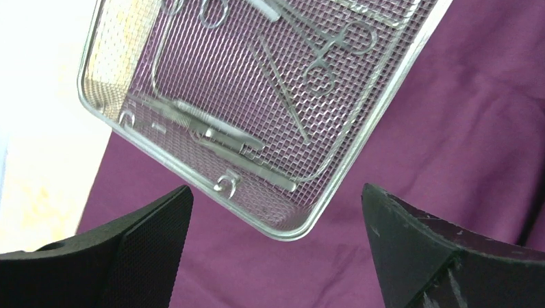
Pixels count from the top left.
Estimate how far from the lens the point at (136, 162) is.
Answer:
About 0.348 m.
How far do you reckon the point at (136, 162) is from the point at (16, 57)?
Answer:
0.251 m
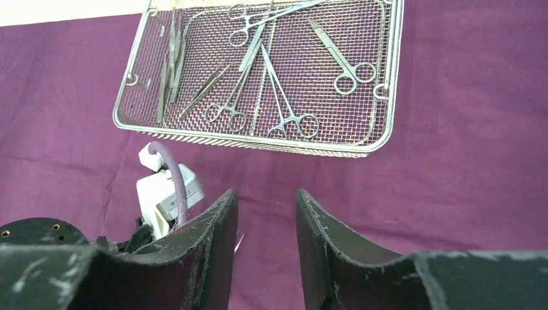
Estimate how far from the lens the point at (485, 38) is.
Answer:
About 0.317 m.
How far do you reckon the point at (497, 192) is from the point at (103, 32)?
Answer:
0.666 m
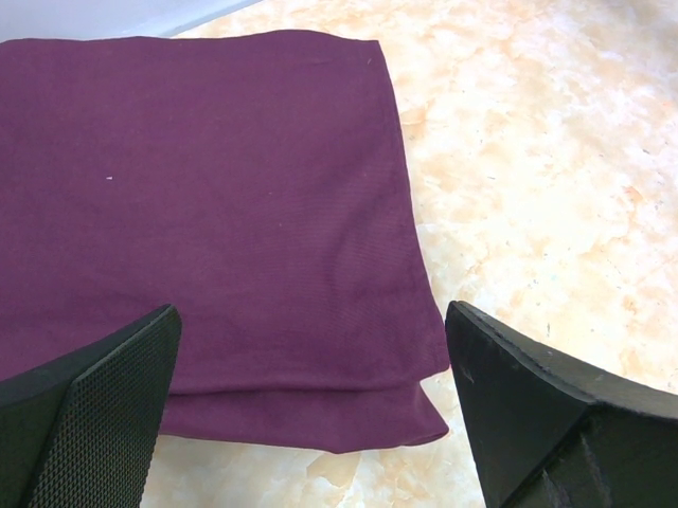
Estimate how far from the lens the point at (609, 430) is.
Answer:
About 0.069 m.
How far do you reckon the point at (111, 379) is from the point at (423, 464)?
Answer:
0.264 m
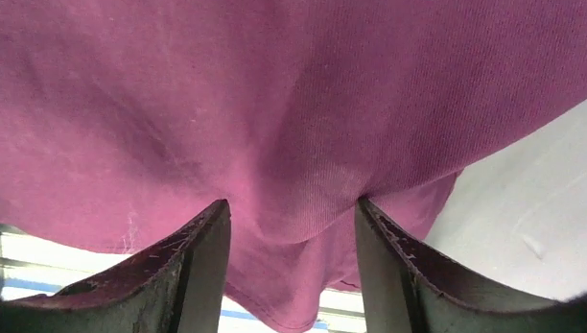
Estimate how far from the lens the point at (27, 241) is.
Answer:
About 0.191 m.
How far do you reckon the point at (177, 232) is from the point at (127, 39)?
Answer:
0.058 m
